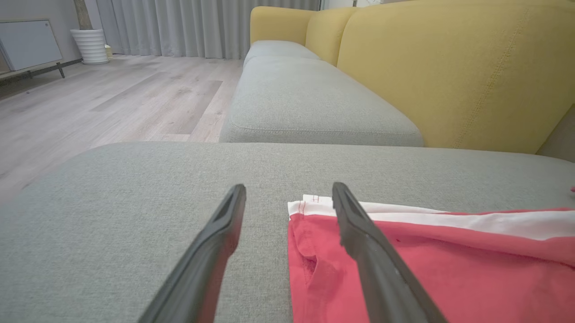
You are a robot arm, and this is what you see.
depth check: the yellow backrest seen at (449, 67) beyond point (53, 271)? yes
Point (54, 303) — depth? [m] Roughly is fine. 0.15 m
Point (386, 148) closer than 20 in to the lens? yes
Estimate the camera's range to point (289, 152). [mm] 372 mm
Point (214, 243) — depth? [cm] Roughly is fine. 7 cm
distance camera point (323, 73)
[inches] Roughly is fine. 38 in
